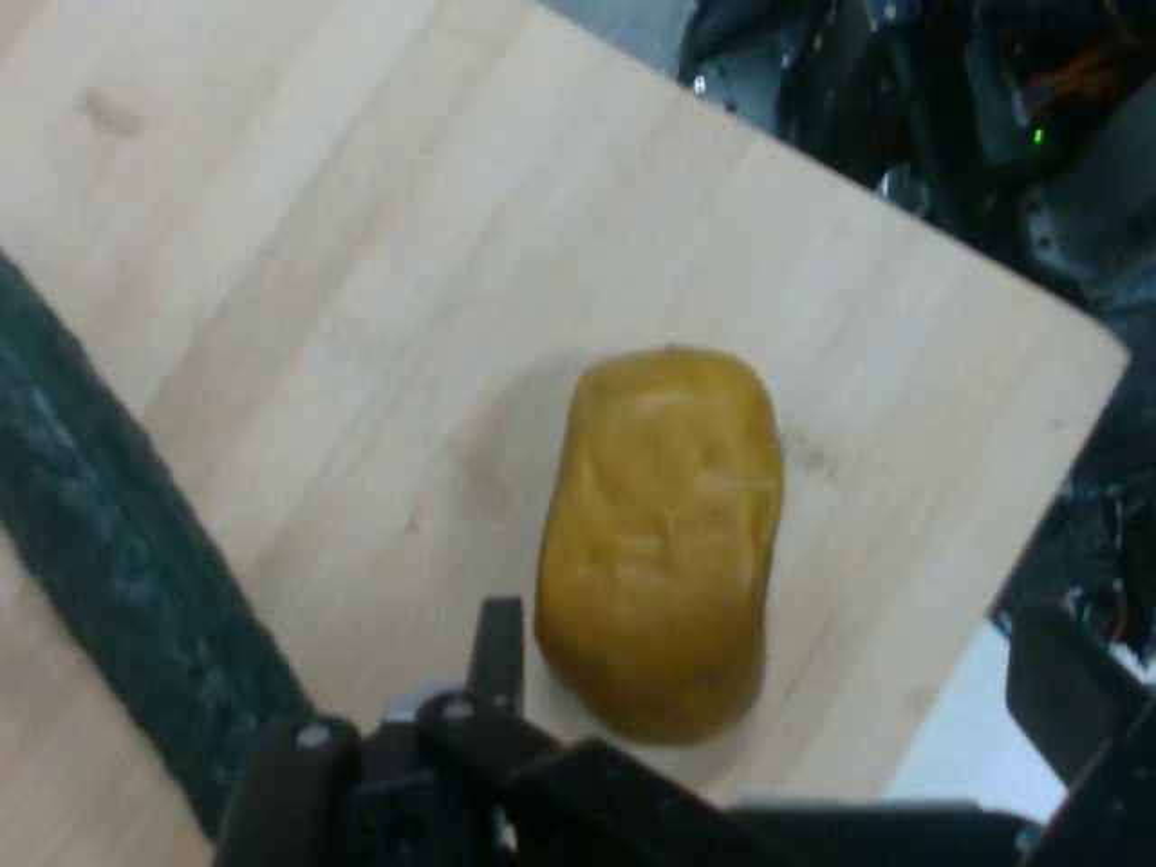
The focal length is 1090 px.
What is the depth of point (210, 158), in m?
0.306
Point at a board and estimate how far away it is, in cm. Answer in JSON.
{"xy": [363, 273], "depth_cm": 30.0}
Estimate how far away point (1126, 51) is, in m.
0.524
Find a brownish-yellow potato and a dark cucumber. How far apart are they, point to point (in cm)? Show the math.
Brownish-yellow potato: at (665, 539), depth ~ 23.9 cm
Dark cucumber: at (127, 598), depth ~ 25.1 cm
Difference across the image ~ 12.3 cm
Depth difference = 25.1 - 23.9 = 1.2 cm
Distance = sqrt(difference across the image**2 + depth difference**2) = sqrt(12.3**2 + 1.2**2) = 12.4 cm
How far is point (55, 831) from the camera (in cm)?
27.3
